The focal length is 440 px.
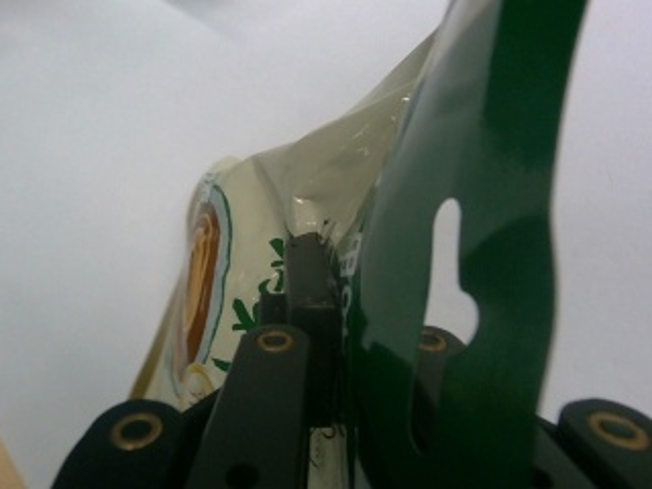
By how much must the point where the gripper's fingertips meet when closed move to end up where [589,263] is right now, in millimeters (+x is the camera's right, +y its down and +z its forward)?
(109, 2, 79)

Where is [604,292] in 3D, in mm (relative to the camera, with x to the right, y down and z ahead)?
(110, 19, 187)

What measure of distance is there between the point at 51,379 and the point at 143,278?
5.8 centimetres

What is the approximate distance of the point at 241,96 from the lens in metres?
0.245

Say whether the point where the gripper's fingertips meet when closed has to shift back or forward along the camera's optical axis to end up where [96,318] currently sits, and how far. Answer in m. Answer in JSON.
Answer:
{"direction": "forward", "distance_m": 0.080}

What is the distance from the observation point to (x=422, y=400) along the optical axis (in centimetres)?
6.9

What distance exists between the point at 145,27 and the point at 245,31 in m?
0.068

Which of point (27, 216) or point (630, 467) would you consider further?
point (27, 216)

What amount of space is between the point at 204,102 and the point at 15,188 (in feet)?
0.375

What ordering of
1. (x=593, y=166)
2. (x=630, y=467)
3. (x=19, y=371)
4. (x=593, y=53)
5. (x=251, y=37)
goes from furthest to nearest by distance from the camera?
(x=251, y=37), (x=593, y=53), (x=593, y=166), (x=19, y=371), (x=630, y=467)

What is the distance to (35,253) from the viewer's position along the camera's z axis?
0.209 metres

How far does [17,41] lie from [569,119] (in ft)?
1.105

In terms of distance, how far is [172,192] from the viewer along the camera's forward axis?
22.0 cm

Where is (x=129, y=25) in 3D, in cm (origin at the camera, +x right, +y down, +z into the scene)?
(-12.8, -14.3, 27.7)

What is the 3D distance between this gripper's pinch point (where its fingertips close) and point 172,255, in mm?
117

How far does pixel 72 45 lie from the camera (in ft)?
0.892

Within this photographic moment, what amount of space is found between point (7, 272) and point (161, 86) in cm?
13.2

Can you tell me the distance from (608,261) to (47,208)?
26.4 cm

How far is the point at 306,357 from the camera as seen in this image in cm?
7.1

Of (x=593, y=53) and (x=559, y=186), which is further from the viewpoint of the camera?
(x=593, y=53)

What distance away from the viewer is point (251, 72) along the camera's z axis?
0.252 meters

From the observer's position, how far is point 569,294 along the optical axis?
18.7cm

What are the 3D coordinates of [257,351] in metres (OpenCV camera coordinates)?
(-0.011, 0.018, 0.072)

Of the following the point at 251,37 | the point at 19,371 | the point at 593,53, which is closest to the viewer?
the point at 19,371

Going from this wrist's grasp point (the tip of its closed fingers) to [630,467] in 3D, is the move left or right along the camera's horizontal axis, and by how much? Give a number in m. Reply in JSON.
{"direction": "right", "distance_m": 0.037}

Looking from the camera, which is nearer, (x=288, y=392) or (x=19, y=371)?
(x=288, y=392)

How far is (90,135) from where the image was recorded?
23.9cm
